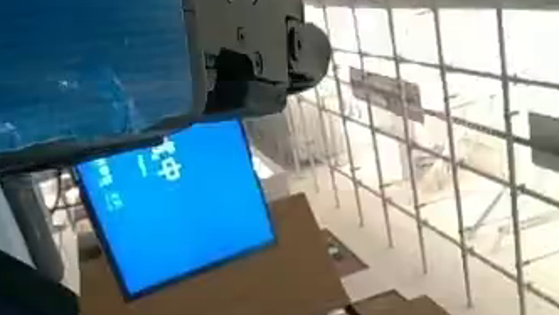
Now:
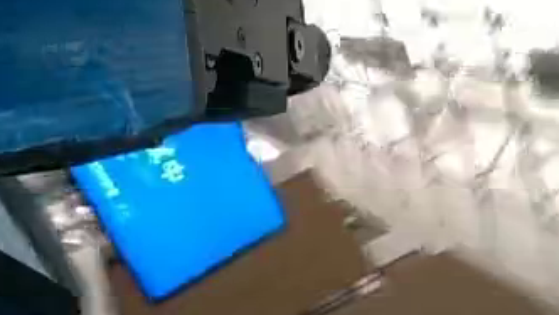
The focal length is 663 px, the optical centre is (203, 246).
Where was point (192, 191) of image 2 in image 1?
[187, 192]
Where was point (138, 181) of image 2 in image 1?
[135, 174]
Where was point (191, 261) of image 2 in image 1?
[173, 262]
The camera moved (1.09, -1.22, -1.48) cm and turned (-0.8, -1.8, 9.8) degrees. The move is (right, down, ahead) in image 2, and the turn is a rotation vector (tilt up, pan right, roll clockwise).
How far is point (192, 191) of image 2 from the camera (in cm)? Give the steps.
Same point in image 1: (187, 192)
Lens distortion: small
Without the rotation = (187, 192) rotated by (0.8, 1.8, -9.8) degrees = (198, 184)
Shift in y = 184 − 191 = -7 px, too small to triangulate
Depth by eye ≈ 127.3 cm
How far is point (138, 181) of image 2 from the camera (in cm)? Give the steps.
Same point in image 1: (135, 174)
Lens distortion: small
Without the rotation = (135, 174) rotated by (0.8, 1.8, -9.8) degrees = (144, 176)
Shift in x = 144 − 138 = 6 px, too small to triangulate
Depth by eye ≈ 124.1 cm
